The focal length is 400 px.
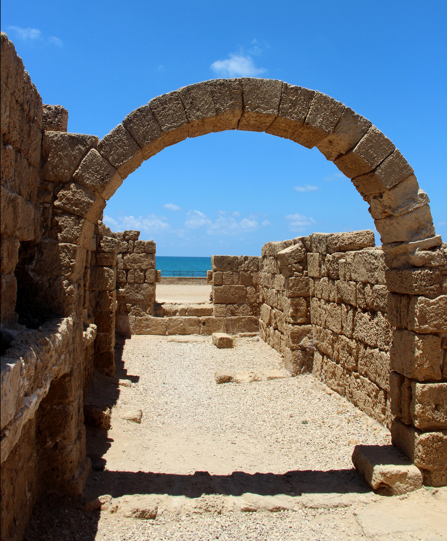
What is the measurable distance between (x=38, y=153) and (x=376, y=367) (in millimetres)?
4998

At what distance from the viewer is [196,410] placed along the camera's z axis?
6.73 metres

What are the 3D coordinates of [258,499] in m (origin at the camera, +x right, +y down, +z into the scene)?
(0.35, 2.29, 4.00)

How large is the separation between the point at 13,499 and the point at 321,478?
3133mm

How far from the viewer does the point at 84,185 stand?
4.04 meters

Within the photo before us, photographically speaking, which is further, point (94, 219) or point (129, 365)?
point (129, 365)

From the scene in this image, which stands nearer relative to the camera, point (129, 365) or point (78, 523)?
point (78, 523)

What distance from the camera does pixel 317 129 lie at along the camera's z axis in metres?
4.29

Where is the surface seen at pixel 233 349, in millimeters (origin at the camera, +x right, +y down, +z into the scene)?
(265, 2143, 10867)

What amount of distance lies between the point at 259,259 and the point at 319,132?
27.0ft

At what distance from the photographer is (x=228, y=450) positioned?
526 cm

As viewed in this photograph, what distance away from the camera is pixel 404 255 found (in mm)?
4457

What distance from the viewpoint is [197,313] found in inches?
491

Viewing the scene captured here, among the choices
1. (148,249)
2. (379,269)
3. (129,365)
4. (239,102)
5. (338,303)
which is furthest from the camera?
(148,249)

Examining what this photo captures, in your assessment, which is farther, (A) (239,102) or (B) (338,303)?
(B) (338,303)

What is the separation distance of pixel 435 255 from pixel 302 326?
4.45 meters

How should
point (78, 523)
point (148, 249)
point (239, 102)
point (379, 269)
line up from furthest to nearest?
point (148, 249), point (379, 269), point (239, 102), point (78, 523)

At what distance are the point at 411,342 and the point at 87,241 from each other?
3.66 meters

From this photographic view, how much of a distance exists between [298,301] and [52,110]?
587 cm

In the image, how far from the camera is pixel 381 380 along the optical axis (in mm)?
5508

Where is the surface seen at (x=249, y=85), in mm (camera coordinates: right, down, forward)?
(271, -1941, 4207)

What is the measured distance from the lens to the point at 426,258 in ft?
13.7

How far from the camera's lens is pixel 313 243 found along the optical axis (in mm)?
8078
